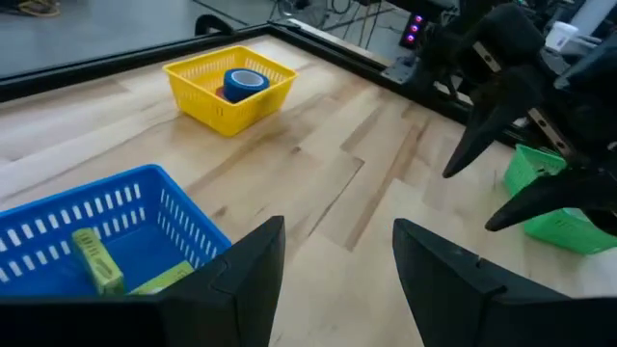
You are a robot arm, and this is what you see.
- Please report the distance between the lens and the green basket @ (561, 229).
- 16.0 inches
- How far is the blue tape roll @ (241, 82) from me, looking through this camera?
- 16.9 inches
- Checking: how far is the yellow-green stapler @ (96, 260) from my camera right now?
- 8.7 inches
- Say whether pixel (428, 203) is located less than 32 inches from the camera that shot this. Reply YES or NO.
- YES
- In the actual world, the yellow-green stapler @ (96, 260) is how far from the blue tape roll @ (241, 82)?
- 11.4 inches
